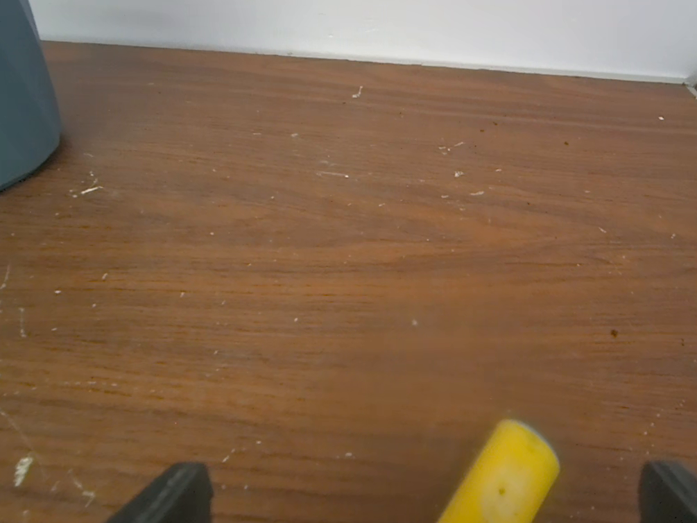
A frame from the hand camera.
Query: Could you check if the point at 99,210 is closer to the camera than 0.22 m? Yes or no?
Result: No.
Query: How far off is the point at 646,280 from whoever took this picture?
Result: About 0.239 m.
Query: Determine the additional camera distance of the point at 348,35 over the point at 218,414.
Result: About 0.224 m.
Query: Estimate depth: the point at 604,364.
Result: About 0.206 m.
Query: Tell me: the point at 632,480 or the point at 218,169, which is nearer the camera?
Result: The point at 632,480.
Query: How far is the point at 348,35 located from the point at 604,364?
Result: About 0.345 m.
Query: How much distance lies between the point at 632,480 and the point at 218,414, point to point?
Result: About 0.163 m.
